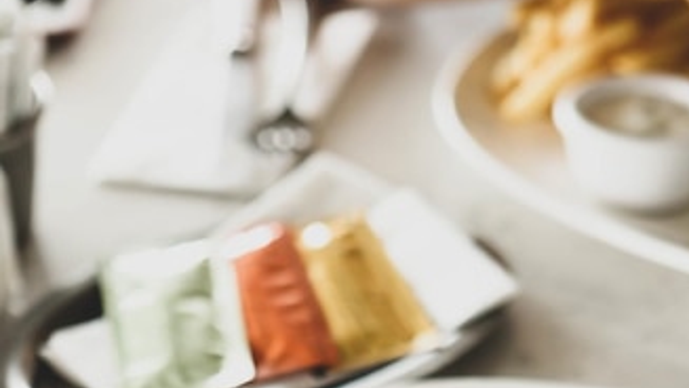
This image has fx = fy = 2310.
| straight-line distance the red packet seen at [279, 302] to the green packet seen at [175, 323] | 0.041 m. |
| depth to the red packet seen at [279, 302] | 0.903 m. |
